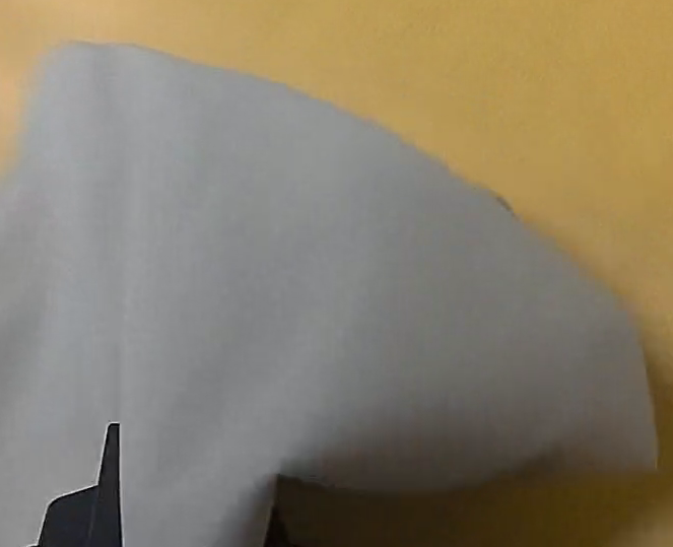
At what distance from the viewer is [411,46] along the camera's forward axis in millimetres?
217

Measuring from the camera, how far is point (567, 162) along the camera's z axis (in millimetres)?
165

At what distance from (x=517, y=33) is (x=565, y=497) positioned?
13.8 centimetres

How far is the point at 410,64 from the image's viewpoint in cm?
21.4

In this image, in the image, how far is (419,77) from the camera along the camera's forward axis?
20.9cm

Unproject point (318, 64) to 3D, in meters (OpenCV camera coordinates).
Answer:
(-0.005, -0.084, 0.246)

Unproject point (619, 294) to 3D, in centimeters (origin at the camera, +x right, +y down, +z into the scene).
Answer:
(7.1, 0.5, 14.3)

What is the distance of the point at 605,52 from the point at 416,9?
0.080m

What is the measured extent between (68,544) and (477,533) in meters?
0.098

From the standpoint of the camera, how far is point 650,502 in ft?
0.393

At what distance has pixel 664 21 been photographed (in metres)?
0.157

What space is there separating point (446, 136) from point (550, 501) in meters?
0.112

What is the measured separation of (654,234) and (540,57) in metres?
0.069

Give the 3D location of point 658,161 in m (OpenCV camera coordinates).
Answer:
(0.087, -0.029, 0.148)

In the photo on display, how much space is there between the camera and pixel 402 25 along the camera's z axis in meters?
0.223

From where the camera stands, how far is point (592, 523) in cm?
12.5

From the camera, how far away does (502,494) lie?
0.459 feet
